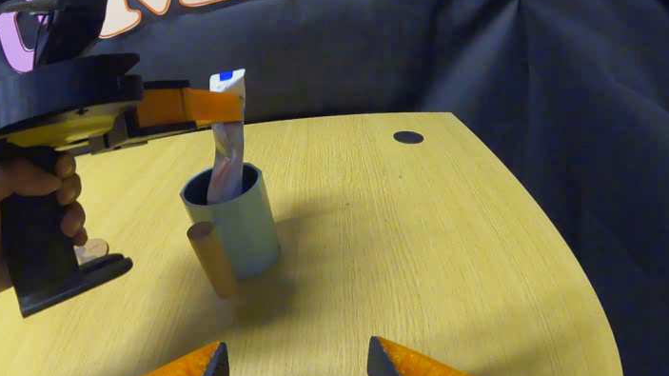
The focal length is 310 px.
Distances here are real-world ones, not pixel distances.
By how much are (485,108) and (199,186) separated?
2.173 feet

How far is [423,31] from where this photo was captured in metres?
0.55

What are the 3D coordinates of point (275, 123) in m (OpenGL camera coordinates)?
(-0.121, 0.157, -0.626)

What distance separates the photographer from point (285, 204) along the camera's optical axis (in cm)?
37.7

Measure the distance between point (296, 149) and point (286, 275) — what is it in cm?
28.8

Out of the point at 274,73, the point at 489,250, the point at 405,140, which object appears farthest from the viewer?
the point at 274,73

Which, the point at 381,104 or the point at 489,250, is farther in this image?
the point at 381,104

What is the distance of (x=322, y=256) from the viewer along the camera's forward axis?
296 mm

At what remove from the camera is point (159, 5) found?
43.8 centimetres

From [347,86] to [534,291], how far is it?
534 millimetres

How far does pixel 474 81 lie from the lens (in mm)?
617

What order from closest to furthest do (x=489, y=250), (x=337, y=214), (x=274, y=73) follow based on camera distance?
(x=489, y=250), (x=337, y=214), (x=274, y=73)

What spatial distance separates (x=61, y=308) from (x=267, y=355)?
0.877 feet

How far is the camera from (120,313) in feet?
0.75

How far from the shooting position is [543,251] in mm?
275

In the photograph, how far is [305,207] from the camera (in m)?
0.37

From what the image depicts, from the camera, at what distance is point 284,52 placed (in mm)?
547

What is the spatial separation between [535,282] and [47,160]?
0.41m

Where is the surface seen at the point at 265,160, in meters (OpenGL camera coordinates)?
(-0.109, 0.052, -0.484)

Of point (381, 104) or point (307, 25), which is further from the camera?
point (381, 104)

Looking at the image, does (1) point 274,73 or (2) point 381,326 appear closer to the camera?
(2) point 381,326

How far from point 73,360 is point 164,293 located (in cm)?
13.8

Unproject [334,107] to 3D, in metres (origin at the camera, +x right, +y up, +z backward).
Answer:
(0.004, 0.195, -0.630)
